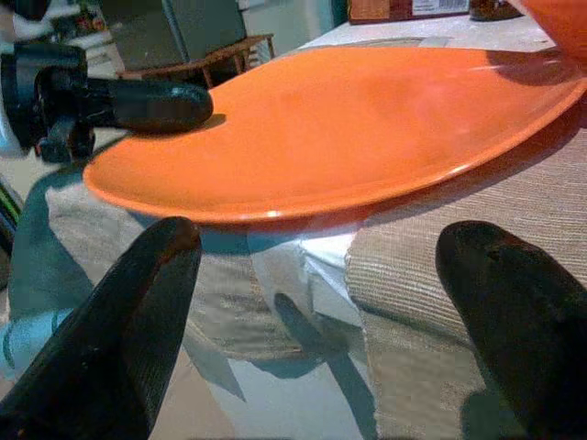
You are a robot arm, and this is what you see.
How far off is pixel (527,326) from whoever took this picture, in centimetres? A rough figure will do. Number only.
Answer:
7
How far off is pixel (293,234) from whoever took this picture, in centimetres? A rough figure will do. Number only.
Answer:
14
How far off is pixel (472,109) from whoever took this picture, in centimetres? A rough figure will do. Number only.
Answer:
18
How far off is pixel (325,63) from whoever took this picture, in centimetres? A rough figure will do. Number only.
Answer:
29
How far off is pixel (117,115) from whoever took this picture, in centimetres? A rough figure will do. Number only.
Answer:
21
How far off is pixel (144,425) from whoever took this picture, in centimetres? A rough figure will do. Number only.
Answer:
7
